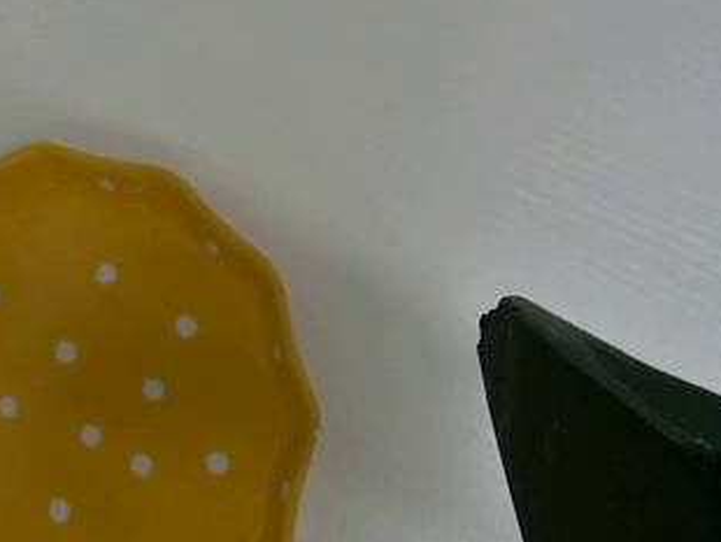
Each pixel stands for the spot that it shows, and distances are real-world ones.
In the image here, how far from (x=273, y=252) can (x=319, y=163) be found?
37mm

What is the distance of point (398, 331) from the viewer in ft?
1.09

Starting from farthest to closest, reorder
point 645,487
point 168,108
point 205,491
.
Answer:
1. point 168,108
2. point 205,491
3. point 645,487

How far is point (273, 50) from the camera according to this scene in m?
0.34

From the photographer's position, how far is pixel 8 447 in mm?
326

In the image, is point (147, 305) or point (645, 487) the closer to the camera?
point (645, 487)

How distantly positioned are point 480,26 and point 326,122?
0.218 feet

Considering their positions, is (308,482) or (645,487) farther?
(308,482)

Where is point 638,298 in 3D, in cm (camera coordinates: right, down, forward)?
(9.3, 0.9, 33.0)

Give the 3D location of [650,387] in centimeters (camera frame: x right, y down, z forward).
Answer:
(3.2, 1.3, 11.0)

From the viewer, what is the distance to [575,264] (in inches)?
13.06

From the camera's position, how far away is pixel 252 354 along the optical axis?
1.060 ft

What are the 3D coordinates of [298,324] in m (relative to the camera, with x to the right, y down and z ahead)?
(-0.023, 0.019, 0.333)

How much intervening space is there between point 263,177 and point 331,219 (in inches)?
1.17

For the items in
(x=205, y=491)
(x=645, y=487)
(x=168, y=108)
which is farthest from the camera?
(x=168, y=108)

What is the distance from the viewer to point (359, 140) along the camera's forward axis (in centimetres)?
33.8

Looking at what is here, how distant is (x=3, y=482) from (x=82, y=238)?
0.09m

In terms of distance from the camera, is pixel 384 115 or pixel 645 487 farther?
pixel 384 115

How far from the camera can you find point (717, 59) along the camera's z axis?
0.34 metres

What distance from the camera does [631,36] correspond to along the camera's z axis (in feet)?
1.11

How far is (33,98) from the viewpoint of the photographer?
1.129ft

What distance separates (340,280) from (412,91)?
0.244 feet

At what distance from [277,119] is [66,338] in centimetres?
11.3
